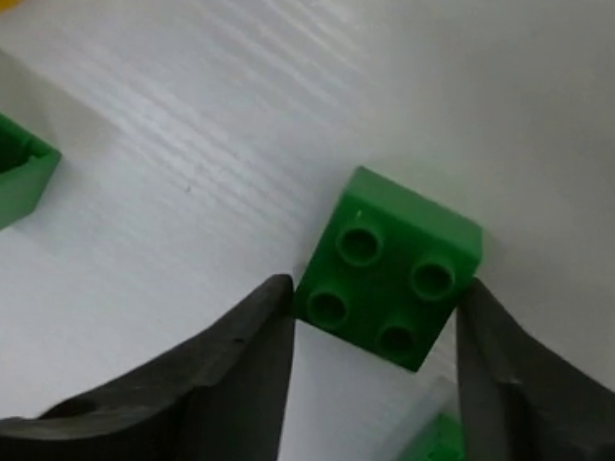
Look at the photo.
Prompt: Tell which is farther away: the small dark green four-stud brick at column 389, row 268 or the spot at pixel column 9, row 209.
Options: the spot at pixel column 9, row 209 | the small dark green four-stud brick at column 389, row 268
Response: the spot at pixel column 9, row 209

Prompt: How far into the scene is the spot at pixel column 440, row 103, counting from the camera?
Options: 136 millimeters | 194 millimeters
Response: 136 millimeters

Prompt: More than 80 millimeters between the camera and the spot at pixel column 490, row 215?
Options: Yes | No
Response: Yes

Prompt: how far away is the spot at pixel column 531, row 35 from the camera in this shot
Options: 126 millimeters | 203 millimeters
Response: 126 millimeters

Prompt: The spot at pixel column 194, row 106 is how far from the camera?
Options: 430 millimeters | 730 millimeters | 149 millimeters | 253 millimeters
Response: 149 millimeters

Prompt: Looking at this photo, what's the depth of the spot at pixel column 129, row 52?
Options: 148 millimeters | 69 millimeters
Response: 148 millimeters

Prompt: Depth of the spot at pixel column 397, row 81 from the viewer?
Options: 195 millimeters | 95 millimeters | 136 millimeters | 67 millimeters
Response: 136 millimeters

